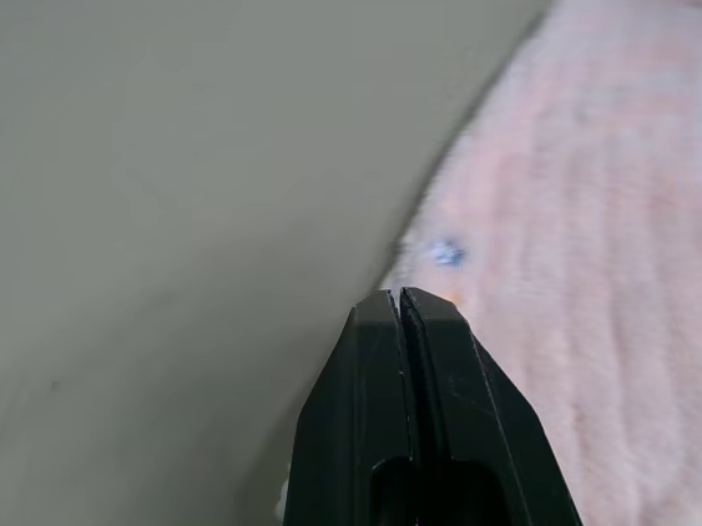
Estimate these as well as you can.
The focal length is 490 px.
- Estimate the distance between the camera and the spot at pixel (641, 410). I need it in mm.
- roughly 125 millimetres
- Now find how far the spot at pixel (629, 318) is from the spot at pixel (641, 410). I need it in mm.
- roughly 27 millimetres
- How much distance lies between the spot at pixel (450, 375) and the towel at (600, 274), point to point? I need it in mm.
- roughly 103 millimetres
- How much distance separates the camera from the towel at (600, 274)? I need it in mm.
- roughly 149 millimetres
